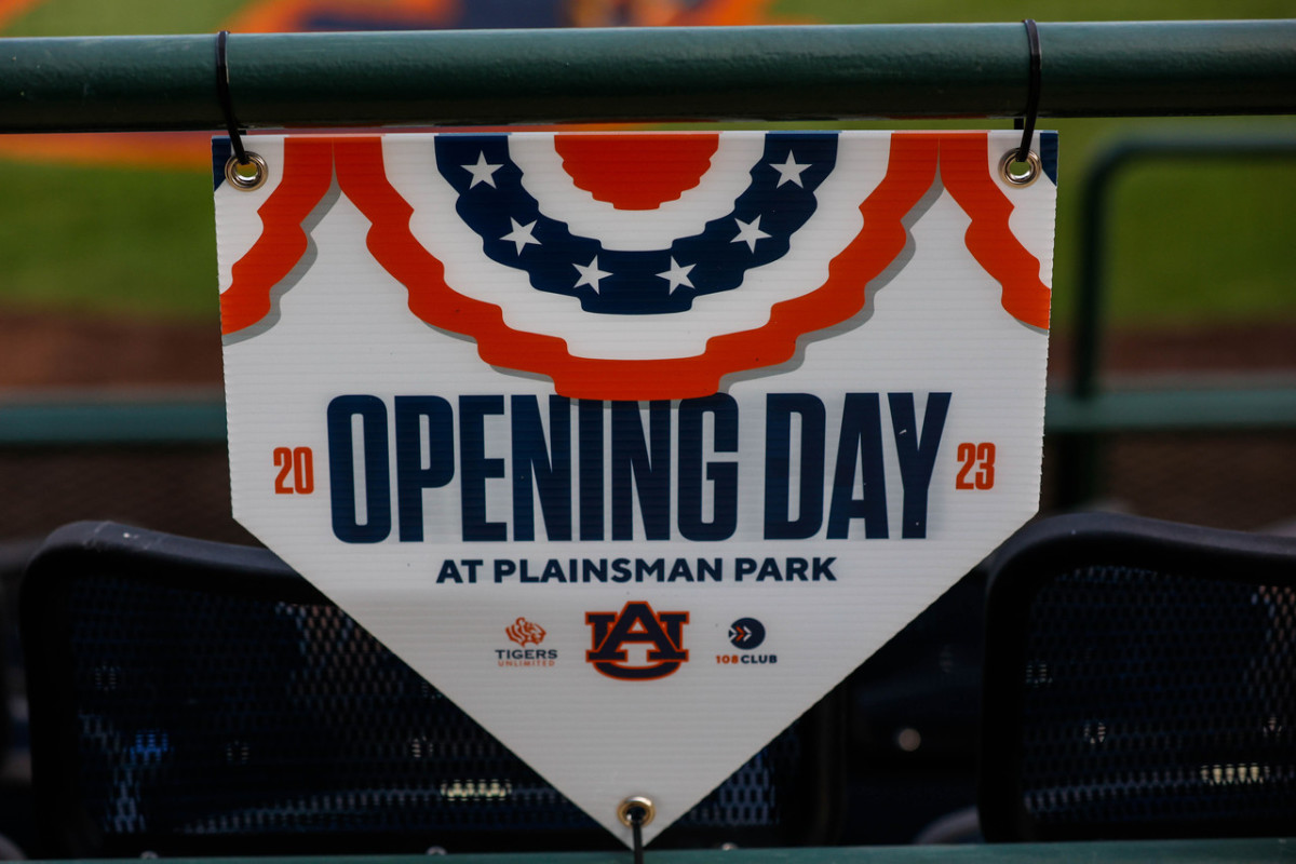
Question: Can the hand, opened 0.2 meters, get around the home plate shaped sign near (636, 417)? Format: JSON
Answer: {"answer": false}

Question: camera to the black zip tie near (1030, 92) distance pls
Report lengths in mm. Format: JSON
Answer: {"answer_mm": 933}

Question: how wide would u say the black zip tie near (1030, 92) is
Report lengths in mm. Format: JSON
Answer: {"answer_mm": 6}

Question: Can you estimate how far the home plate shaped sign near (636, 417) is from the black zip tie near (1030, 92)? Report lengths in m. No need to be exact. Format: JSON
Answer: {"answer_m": 0.26}

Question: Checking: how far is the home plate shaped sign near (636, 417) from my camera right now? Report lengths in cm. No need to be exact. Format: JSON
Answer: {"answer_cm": 97}

